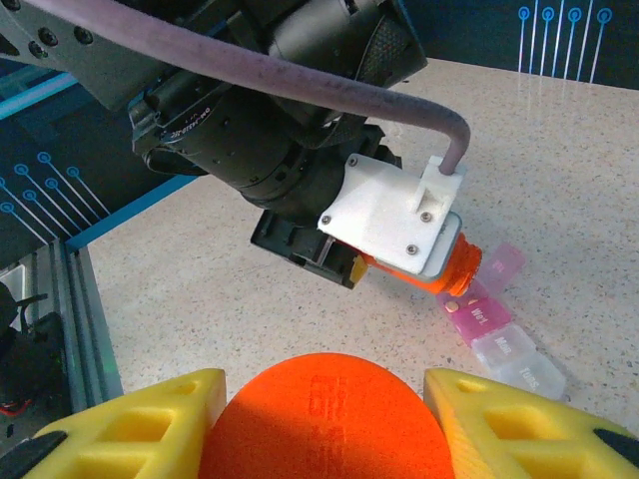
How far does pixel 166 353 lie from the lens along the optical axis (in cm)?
41.3

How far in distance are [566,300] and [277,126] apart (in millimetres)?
284

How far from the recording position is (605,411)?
26.2cm

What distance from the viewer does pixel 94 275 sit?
57.2 cm

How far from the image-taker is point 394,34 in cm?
14.2

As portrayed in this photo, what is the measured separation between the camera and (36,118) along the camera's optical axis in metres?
0.578

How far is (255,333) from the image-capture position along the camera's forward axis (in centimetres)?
39.7

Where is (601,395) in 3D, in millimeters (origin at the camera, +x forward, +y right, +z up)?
(269, 195, -106)

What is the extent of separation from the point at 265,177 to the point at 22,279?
1.988 ft

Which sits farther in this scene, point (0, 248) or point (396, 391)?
point (0, 248)

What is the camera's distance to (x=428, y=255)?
0.710 feet

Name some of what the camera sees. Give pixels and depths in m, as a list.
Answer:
- small pale pill [451, 306]: 0.338 m
- containers [504, 339]: 0.295 m
- round orange cap [323, 415]: 0.078 m

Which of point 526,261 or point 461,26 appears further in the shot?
point 461,26

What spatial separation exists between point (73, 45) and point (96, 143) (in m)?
0.578

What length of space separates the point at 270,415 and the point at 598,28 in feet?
2.089

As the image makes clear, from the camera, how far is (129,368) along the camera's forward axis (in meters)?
0.412

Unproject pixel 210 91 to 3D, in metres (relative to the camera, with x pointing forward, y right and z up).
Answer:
(0.167, -0.048, 0.066)

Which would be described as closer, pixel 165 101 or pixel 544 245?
pixel 165 101
